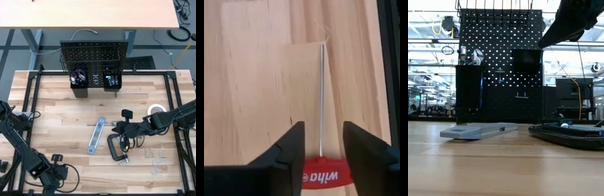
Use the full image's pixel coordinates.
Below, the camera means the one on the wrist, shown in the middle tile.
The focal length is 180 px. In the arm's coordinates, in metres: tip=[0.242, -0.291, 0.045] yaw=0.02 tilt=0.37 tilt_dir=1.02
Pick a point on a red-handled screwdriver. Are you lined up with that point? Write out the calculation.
Red-handled screwdriver: at (321, 175)
Spot straight below the gripper: (309, 118)
Gap right in the image ≈ 0.006 m
Gap up in the image ≈ -0.046 m
Image right, in the arm's axes = (cos(yaw), sin(yaw)) = (cos(0.02), sin(0.02)) = (1.000, 0.020)
Image up, in the arm's axes = (-sin(yaw), cos(yaw)) = (-0.020, 1.000)
Move = gap right · image right + gap up · image up = 0.006 · (1.000, 0.020) + (-0.046) · (-0.020, 1.000) = (0.007, -0.046) m
Target = tip + move = (0.242, -0.291) + (0.007, -0.046) = (0.249, -0.337) m
Length of the move = √(0.007² + (-0.046)²) = 0.047 m
Lined up (within 0.02 m)? 0.047 ≥ 0.02, so no
